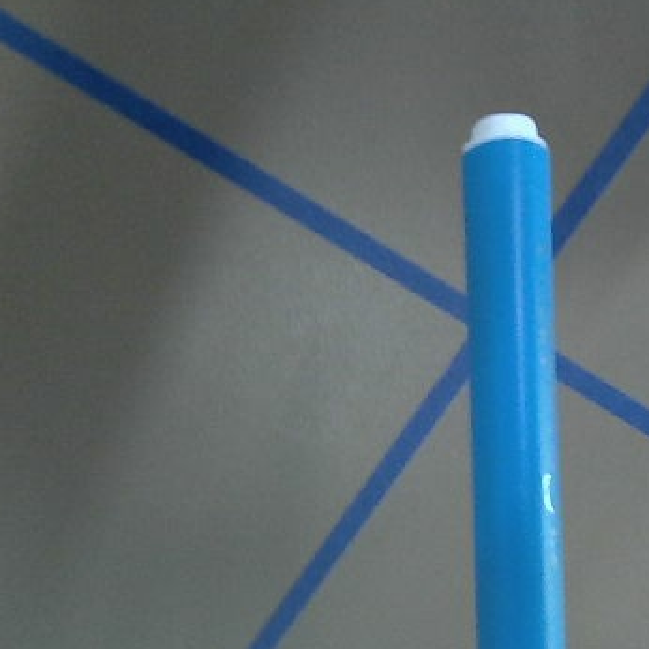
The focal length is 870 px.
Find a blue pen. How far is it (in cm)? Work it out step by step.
Pixel: (507, 158)
Endpoints: (473, 481), (558, 479)
Size in the image = sqrt((558 - 473)^2 + (481 - 479)^2) = 85 px
Actual size: about 1.3 cm
Distance from the camera = focal length * actual size / size in the image = 870 * 1.3 / 85 = 13.3 cm
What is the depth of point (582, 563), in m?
0.378
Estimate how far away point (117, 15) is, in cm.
29.8
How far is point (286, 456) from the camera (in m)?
0.359
